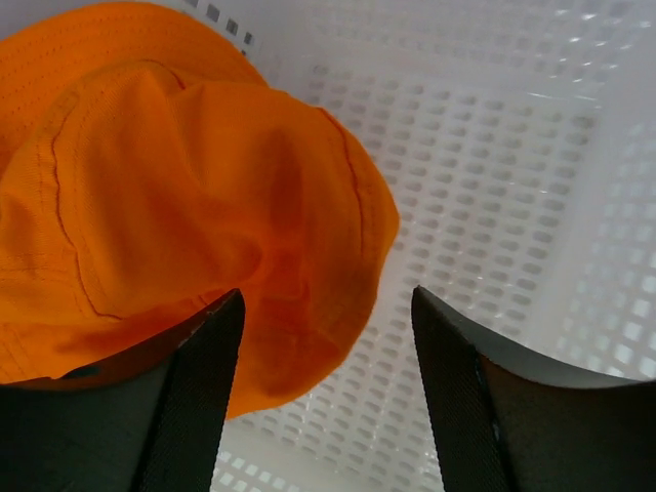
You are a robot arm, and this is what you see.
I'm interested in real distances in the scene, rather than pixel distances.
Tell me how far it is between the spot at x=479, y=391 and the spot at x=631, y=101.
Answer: 19.3 cm.
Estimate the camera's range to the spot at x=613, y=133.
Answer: 20.3 cm.
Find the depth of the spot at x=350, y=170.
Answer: 14.4 cm.
